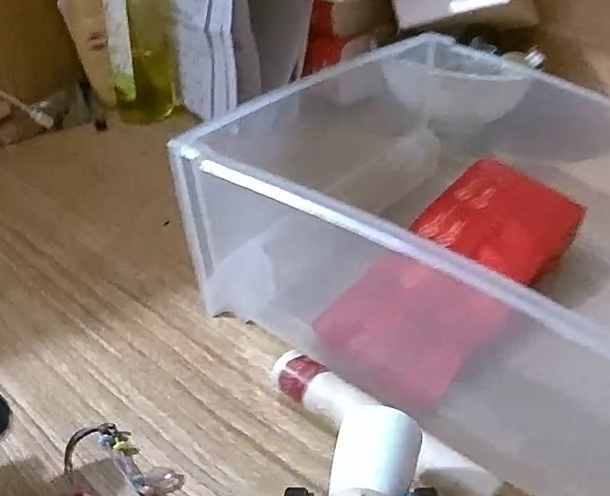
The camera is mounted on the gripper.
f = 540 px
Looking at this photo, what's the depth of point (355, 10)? 12.5 inches.
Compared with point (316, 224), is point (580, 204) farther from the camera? Yes.
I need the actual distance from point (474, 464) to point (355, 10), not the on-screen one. 10.9 inches.
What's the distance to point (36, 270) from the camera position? 9.9 inches.
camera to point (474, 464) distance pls 5.8 inches.
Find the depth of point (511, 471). 5.9 inches.
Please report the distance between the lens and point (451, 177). 11.4 inches.
